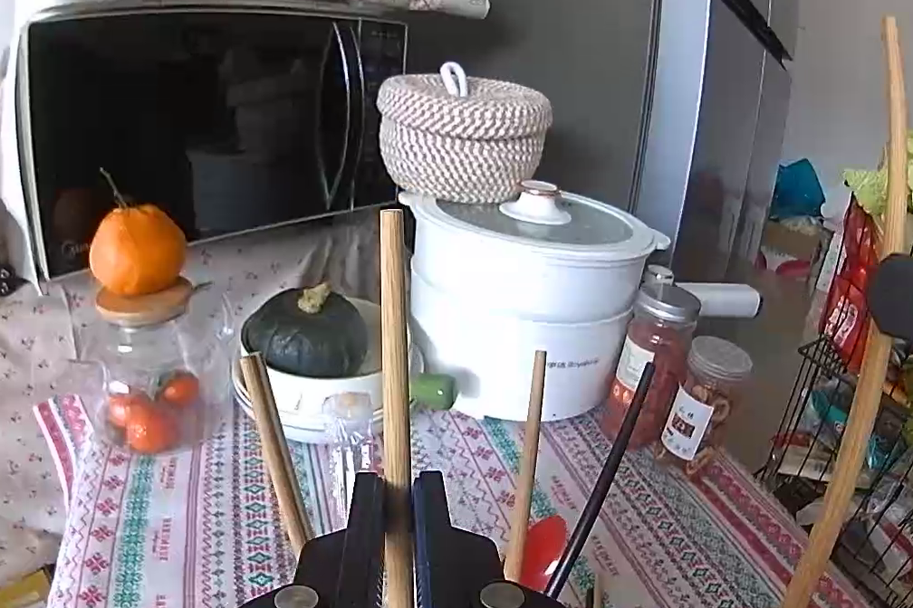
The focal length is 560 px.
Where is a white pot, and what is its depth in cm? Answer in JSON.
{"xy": [544, 270], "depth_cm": 43.0}
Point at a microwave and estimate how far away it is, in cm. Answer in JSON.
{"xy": [223, 110], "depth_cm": 52.0}
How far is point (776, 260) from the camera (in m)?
2.290
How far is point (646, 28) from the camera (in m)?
0.576
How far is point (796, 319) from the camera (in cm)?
184.6
